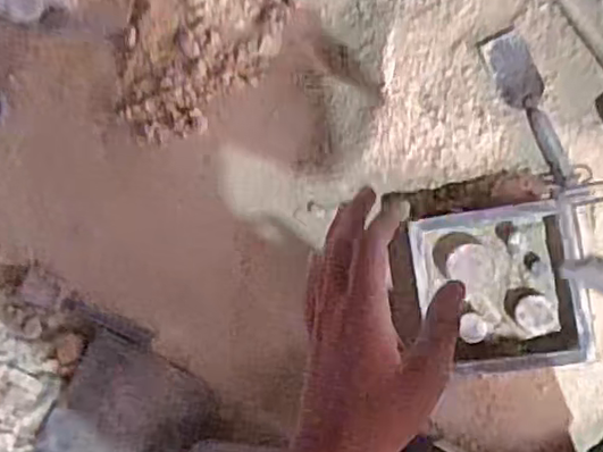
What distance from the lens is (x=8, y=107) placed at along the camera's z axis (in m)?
1.337

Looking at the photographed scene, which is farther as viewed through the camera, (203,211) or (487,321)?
(203,211)

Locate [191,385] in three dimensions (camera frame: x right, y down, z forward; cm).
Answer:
(-19.2, 27.8, 126.3)

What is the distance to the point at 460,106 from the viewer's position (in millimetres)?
1158

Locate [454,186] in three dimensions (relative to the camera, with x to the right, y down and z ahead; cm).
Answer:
(24.9, -6.4, 116.3)

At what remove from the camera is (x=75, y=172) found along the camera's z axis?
1.328 metres

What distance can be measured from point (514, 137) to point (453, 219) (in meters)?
0.185

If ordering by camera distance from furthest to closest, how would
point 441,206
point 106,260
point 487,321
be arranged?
point 106,260, point 441,206, point 487,321

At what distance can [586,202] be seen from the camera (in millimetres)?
1129

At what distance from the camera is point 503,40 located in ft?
3.735

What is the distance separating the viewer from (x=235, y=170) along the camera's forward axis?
4.108ft

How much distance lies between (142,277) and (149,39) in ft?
1.371

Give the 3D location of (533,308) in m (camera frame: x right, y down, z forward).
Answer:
(0.341, 0.121, 1.050)

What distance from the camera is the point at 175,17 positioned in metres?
1.251

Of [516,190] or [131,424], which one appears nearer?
[516,190]

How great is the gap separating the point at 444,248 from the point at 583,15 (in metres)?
0.439

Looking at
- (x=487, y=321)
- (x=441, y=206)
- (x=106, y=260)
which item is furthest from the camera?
(x=106, y=260)

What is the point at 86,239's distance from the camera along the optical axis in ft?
4.330

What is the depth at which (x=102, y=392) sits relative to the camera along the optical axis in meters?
1.283

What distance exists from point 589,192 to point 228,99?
0.618 m

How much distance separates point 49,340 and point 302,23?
28.26 inches

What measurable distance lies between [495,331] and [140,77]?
74.2 centimetres

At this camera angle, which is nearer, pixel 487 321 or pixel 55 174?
pixel 487 321
